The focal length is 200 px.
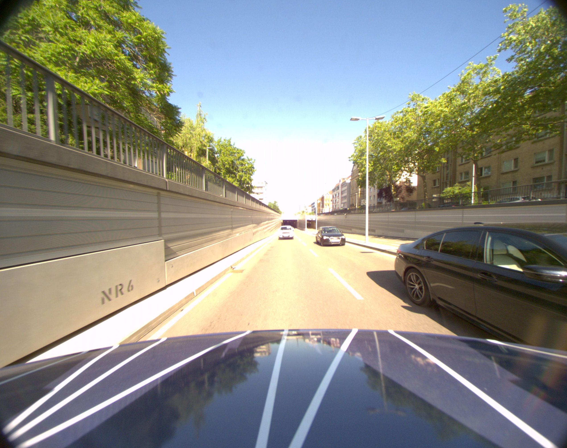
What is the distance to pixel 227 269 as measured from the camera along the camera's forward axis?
7.46 metres

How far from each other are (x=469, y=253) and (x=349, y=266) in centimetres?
402

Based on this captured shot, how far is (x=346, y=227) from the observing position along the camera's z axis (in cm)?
4855

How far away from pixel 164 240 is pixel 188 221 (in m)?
1.23

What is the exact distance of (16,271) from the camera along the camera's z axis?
216cm

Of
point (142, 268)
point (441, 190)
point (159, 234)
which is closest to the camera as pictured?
point (142, 268)

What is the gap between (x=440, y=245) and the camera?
367cm

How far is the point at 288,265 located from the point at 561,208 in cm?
1433

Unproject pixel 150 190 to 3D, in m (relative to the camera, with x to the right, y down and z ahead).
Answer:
(-2.63, -0.65, 4.06)

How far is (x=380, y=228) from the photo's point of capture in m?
30.5

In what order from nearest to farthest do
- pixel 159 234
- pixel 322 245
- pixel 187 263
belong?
pixel 159 234 < pixel 187 263 < pixel 322 245

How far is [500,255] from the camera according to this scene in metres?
3.39

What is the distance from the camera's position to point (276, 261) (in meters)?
9.75

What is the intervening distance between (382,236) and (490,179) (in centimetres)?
1637

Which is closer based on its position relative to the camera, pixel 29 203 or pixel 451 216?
pixel 29 203

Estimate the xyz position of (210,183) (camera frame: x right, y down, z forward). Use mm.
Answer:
(-2902, -1583, 8137)

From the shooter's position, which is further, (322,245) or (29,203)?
(322,245)

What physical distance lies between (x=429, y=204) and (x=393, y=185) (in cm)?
746

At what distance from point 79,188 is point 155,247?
1908mm

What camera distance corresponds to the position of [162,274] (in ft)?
14.9

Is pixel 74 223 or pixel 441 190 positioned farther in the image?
pixel 441 190

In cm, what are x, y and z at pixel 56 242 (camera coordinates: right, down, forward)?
(-277, 23, 252)

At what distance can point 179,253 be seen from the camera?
205 inches
